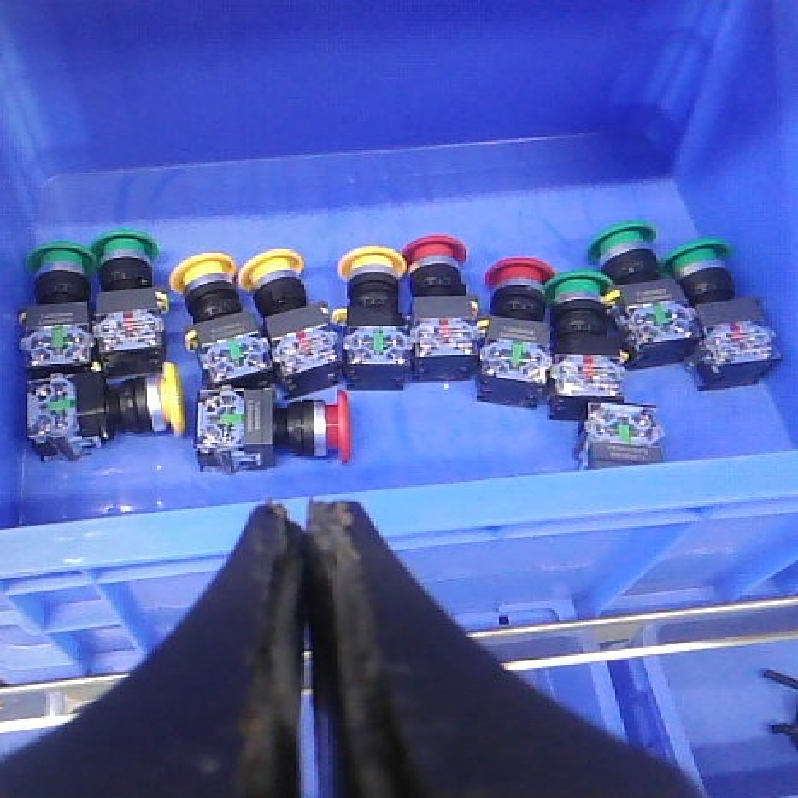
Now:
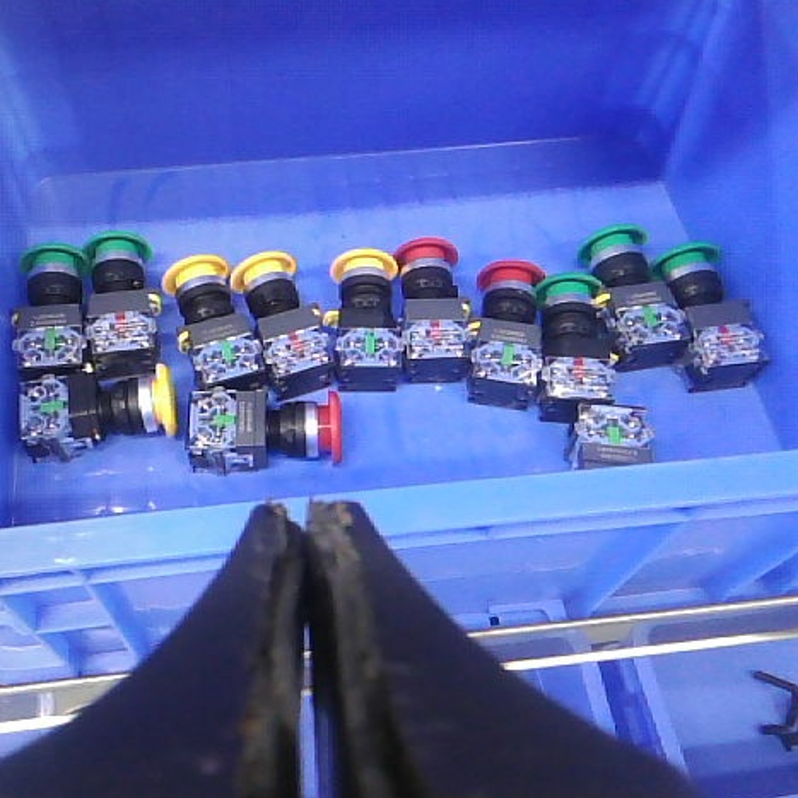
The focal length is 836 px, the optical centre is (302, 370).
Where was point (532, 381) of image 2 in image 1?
[541, 380]
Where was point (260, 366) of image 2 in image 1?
[268, 364]
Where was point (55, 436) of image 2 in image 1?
[63, 435]
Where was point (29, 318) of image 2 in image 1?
[37, 317]
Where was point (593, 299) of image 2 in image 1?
[603, 297]
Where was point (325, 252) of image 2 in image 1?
[333, 249]
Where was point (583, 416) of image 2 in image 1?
[593, 414]
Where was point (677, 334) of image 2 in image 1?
[688, 331]
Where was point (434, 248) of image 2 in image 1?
[443, 246]
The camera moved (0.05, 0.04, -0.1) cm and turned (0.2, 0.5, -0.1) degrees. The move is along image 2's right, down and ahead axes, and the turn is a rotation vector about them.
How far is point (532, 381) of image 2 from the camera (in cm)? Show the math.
Same point in image 1: (541, 380)
Lens distortion: small
Without the rotation = (541, 380) rotated by (-0.2, -0.5, 0.1) degrees = (533, 383)
Parallax in y = 383 - 381 = 2 px, too small to triangulate
Estimated depth ≈ 42.9 cm
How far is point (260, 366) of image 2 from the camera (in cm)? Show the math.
Same point in image 1: (268, 364)
Lens distortion: small
Without the rotation = (268, 364) rotated by (-0.2, -0.5, 0.1) degrees = (261, 367)
Parallax in x = 261 - 260 = 1 px, too small to triangulate
Estimated depth ≈ 42.8 cm
